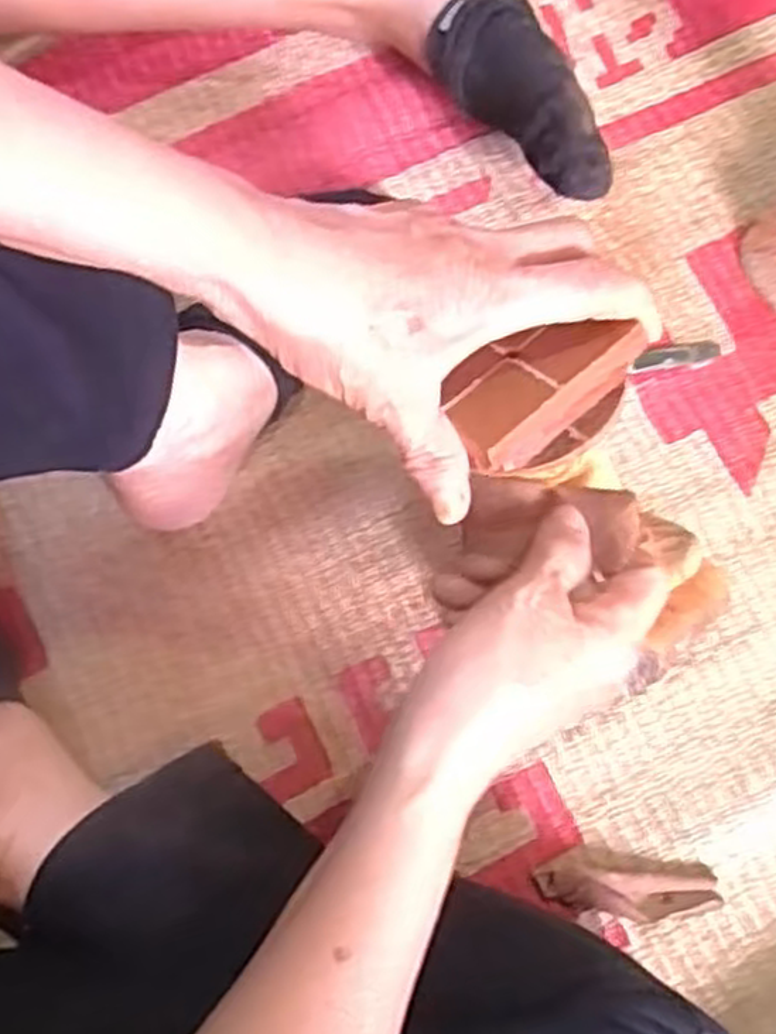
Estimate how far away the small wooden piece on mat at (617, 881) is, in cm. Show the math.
Endpoints: (535, 873), (720, 902)
True size ≈ 8.8 cm
Size in the image = √((720 - 535)² + (902 - 873)²) = 187 px
Focal length ≈ 1010 px
Depth = focal length · true size / size in the image = 1010 · 8.8 / 187 = 47.5 cm
